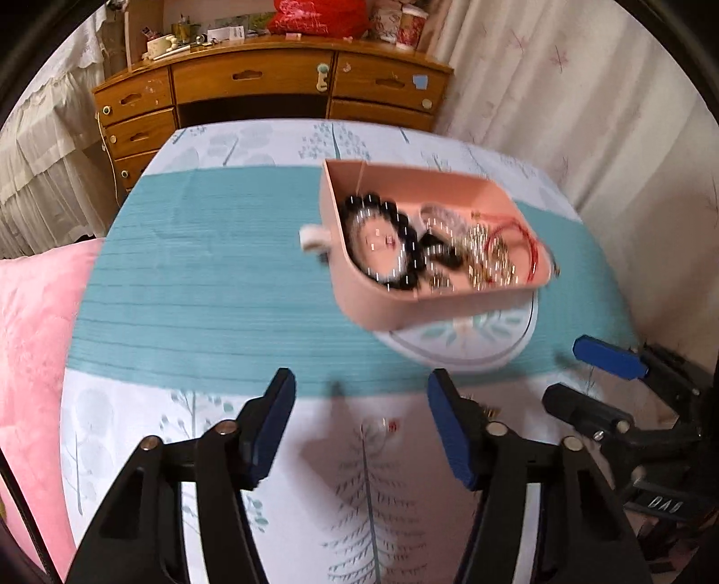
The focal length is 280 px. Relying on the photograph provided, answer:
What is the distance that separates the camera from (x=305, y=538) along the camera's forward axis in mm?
115

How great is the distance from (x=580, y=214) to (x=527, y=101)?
0.869ft

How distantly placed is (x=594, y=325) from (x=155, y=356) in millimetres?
426

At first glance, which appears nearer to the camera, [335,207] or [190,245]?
[335,207]

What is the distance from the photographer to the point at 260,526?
0.374 ft

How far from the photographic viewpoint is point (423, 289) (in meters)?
0.209

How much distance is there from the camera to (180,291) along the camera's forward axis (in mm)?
176

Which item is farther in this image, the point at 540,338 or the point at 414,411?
the point at 540,338

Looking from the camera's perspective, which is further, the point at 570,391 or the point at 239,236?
the point at 239,236

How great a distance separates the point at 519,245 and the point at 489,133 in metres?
0.470

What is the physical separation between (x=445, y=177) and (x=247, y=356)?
0.225 metres

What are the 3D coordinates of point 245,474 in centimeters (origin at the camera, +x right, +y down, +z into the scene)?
(-3.1, 4.7, 6.1)

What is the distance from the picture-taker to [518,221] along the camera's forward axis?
8.71 inches

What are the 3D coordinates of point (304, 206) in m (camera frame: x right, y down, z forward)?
(-0.048, -0.089, 0.236)

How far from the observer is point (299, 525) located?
0.119 m

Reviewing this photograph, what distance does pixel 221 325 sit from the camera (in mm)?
171

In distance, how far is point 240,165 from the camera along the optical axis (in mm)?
255

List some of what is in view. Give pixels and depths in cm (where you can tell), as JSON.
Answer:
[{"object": "curtain", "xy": [584, 112]}, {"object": "black bead bracelet", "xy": [405, 234]}, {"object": "wooden desk", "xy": [270, 90], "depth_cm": 60.1}, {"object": "small ring", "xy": [382, 425]}, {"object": "red cord", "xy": [526, 238]}, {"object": "pink cushion", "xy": [32, 337]}]
